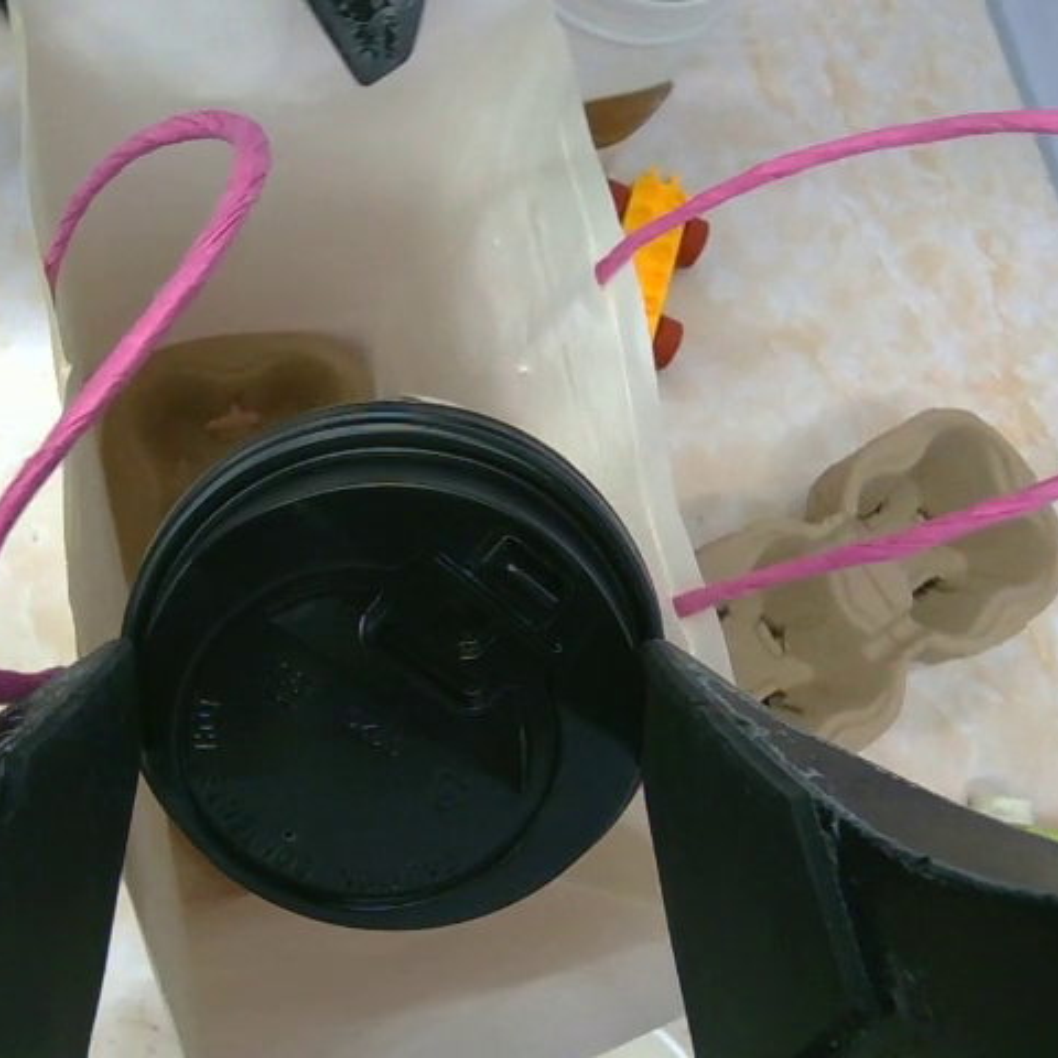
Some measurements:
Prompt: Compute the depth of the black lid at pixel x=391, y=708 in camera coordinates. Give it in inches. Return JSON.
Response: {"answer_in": 5.4}

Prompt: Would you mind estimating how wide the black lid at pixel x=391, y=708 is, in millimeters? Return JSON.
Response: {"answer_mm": 75}

